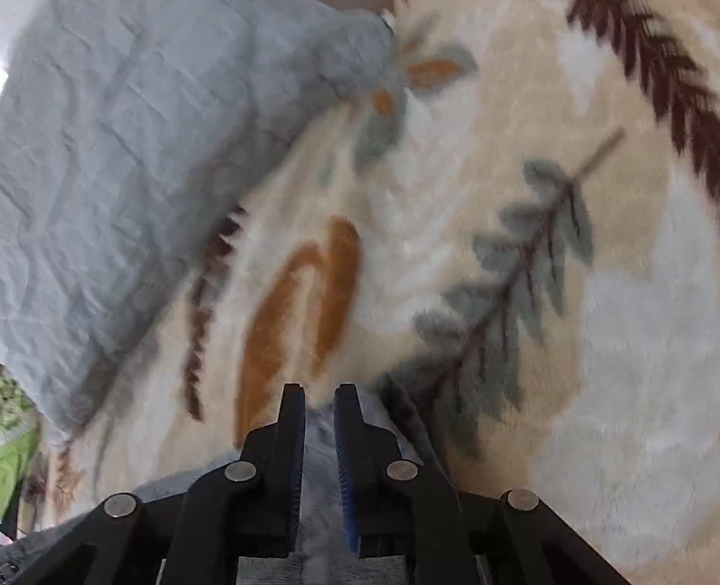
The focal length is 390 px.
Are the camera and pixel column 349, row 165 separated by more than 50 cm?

no

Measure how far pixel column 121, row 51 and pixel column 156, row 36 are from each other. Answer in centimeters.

3.8 cm

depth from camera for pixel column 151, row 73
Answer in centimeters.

24.1 cm

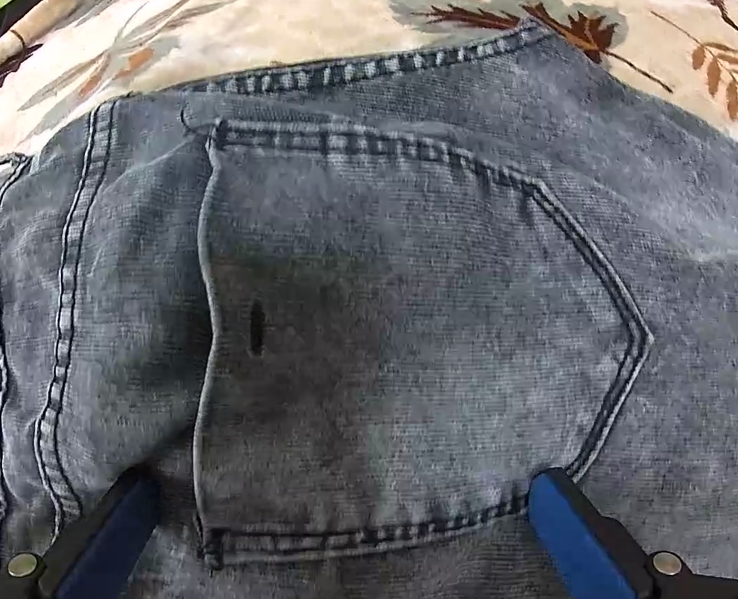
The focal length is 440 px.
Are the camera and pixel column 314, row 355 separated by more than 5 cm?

yes

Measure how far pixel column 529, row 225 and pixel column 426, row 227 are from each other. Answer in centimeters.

3.5 cm

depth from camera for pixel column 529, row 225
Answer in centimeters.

12.4 cm

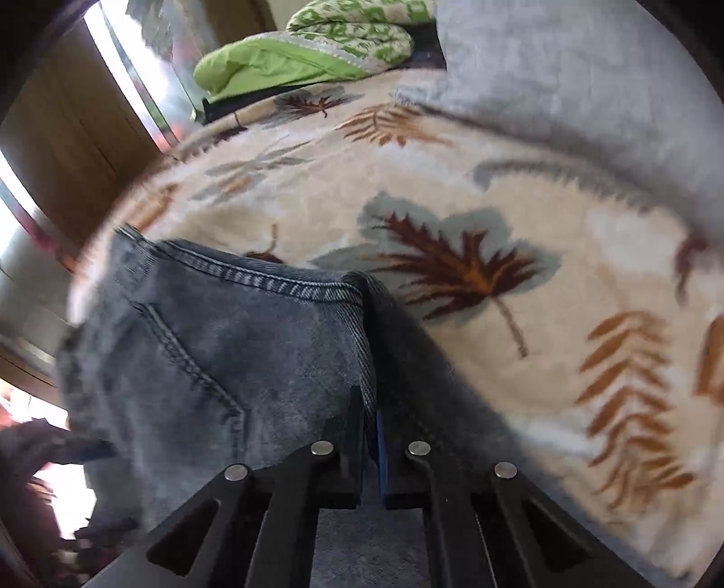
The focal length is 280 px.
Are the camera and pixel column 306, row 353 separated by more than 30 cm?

no

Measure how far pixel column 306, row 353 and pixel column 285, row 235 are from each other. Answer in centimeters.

10.6 cm

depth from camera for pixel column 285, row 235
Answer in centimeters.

19.8 cm

